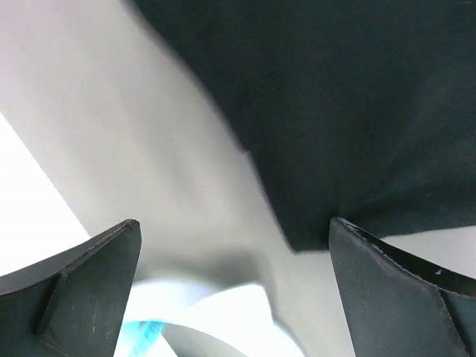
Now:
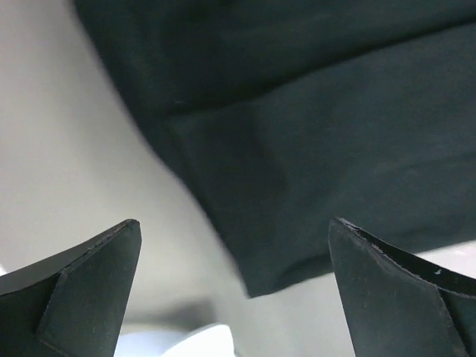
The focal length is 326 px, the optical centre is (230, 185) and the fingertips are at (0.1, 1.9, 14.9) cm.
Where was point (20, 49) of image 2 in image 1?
out of view
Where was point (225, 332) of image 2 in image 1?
[260, 293]
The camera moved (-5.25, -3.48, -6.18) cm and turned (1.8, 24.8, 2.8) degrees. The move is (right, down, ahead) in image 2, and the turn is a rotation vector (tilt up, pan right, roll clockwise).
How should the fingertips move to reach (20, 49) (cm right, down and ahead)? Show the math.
Same point in image 1: out of view, so can't triangulate
Estimated depth ≈ 16.6 cm
Right of the camera ≈ -10.9 cm
Down from the camera ≈ -7.0 cm
Offset = (right, down, depth) - fingertips = (-10.9, -7.0, 16.6) - (0.1, 1.9, 14.9) = (-11.0, -8.9, 1.7) cm
Between the fingers? no
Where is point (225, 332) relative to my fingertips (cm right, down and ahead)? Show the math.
Same point in image 1: (260, 293)
Lens distortion: small
Corrected for the turn = (260, 293) rotated by (-1.8, -24.8, -2.8) degrees = (120, 313)
Shift in x = 120 - 225 = -105 px
Pixels from centre = 120 - 230 = -110 px
Depth = (focal length * move right - pixels from centre * move ahead) / shift = (326 * (-5.25) - (-110) * (-6.18)) / (-105) = (-1711.5 - 679.8) / (-105) = -2391.3 / (-105) = 22.8 cm
Right of the camera = (x - centre x) * depth / focal length = (225 - 230) * 22.8 / 326 = -0.3 cm
Down from the camera = (y - centre y) * depth / focal length = (332 - 185) * 22.8 / 326 = 10.3 cm
Offset = (right, down, depth) - fingertips = (-0.3, 10.3, 22.8) - (0.1, 1.9, 14.9) = (-0.4, 8.4, 7.9) cm
Between the fingers? no
